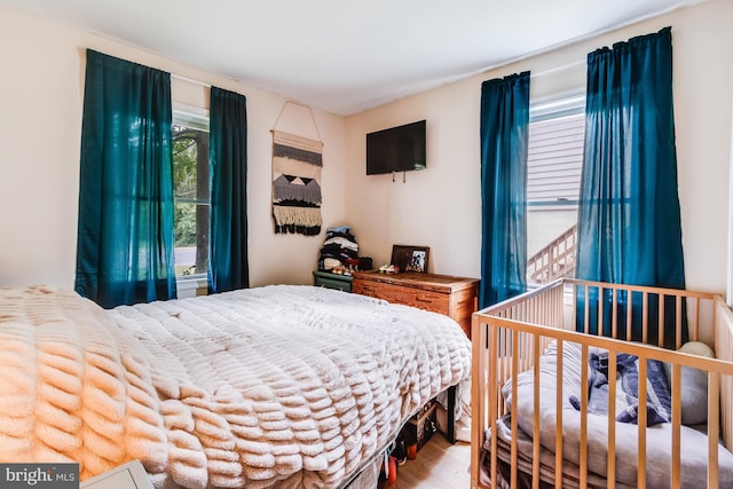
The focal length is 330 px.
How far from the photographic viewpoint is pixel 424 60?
2625 millimetres

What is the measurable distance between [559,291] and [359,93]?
2491mm

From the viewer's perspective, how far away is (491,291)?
2715 millimetres

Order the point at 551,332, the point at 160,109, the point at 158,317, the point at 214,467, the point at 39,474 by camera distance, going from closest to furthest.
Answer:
the point at 39,474 < the point at 214,467 < the point at 551,332 < the point at 158,317 < the point at 160,109

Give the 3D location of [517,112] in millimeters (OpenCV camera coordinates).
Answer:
(1166, -1020, 2594)

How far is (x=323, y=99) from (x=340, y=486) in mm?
3280

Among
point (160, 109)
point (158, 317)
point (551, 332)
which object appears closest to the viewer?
point (551, 332)

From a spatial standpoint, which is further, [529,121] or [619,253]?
[529,121]

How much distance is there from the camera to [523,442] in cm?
131

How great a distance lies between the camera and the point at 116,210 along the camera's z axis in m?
2.37

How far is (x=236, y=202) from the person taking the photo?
2.99m

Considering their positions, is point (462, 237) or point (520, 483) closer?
point (520, 483)

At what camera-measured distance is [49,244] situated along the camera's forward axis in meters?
2.20

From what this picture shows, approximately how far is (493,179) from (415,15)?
4.34 feet

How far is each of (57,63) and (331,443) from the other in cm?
287

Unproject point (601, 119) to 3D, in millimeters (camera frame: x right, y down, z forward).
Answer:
(1539, -816, 2189)

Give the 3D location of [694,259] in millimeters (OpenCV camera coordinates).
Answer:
(1916, 87, 1955)

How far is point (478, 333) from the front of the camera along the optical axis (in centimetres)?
139

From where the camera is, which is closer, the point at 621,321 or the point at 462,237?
the point at 621,321

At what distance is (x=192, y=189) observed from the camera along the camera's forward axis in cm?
286

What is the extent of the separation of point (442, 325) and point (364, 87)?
2.35m

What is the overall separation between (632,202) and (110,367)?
8.73 ft

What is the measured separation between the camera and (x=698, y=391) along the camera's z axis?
1.45 meters
